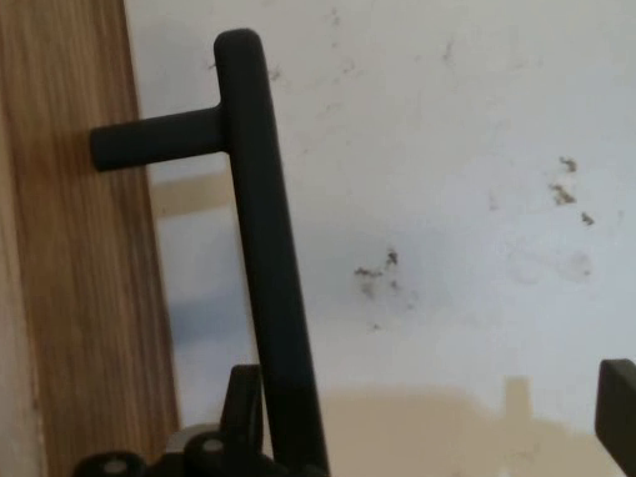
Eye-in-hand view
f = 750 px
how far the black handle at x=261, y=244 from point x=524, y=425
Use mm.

121 millimetres

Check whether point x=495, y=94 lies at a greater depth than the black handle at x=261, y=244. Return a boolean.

true

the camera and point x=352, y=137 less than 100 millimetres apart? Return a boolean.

false

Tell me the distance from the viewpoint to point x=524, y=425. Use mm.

264 millimetres

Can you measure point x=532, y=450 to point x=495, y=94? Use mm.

127 millimetres

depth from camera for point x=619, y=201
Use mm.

270 millimetres

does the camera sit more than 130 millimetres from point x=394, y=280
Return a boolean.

true

